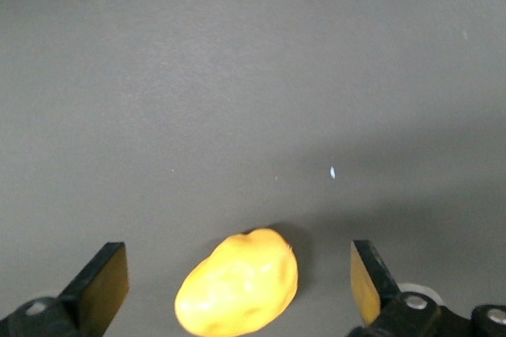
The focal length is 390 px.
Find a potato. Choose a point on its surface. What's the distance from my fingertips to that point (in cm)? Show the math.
Where the fingertips would meet: at (240, 266), depth ~ 16.4 cm
Potato: at (238, 285), depth ~ 25.4 cm
Ahead = object depth - fingertip depth = 25.4 - 16.4 = 9.0 cm
Right of the fingertips ~ -0.7 cm
Down from the fingertips ~ 4.7 cm
Distance = sqrt(ahead**2 + right**2 + down**2) = sqrt(9.0**2 + (-0.7)**2 + 4.7**2) = 10.2 cm
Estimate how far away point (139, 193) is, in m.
0.32
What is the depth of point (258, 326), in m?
0.26
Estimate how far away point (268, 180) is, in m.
0.31
